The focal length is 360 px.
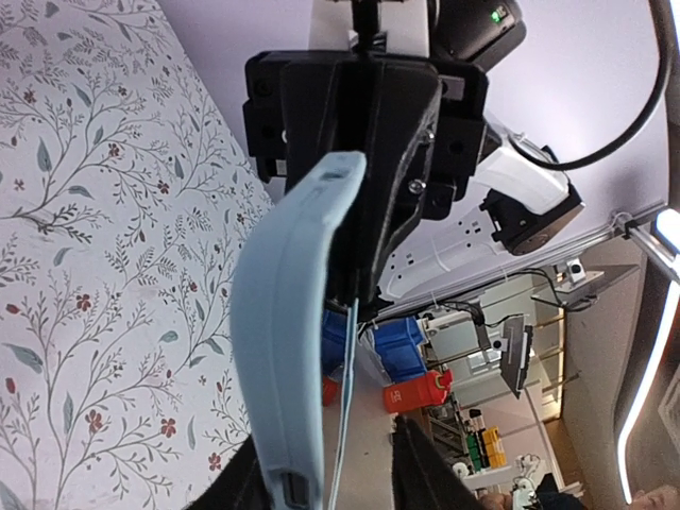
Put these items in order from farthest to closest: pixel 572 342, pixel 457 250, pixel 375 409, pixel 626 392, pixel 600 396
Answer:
pixel 572 342
pixel 600 396
pixel 626 392
pixel 375 409
pixel 457 250

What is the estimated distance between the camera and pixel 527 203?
0.36m

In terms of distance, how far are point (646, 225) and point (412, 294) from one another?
601 mm

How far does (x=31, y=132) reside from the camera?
0.21 meters

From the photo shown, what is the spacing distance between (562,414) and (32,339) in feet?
23.97

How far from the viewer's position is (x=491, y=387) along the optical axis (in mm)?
3594

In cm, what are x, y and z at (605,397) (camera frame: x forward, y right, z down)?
(369.0, 363.0, 200.0)

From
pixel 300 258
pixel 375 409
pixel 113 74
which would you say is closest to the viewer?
pixel 300 258

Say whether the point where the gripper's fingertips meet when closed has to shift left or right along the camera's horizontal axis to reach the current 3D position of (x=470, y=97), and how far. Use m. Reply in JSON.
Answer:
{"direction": "right", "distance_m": 0.054}

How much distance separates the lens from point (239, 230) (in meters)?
0.51

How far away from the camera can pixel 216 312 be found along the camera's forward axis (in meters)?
0.39

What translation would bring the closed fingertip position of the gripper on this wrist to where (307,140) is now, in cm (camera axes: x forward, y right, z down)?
(0.5, -0.8, -8.2)

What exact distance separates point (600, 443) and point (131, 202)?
6.20m

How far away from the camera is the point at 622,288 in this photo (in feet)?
9.66

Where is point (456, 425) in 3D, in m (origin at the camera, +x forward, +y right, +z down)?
(2.995, 1.120, 1.641)

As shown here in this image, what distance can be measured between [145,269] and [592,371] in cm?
555.3

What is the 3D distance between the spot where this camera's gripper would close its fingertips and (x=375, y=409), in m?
0.76

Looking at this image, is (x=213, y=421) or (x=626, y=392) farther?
(x=626, y=392)

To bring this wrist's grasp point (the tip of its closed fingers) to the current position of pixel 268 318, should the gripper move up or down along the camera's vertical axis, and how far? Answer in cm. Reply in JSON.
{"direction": "up", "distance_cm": 4.3}

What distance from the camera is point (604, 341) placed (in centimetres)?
355.4

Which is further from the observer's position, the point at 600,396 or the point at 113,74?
the point at 600,396

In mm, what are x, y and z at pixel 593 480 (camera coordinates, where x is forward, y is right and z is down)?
(4135, 4291, 3856)

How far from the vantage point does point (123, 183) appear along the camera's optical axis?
1.010ft

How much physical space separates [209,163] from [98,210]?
0.781 feet

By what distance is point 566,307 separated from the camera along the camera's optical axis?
67.0cm

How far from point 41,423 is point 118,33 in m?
0.44

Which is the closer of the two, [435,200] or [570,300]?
[435,200]
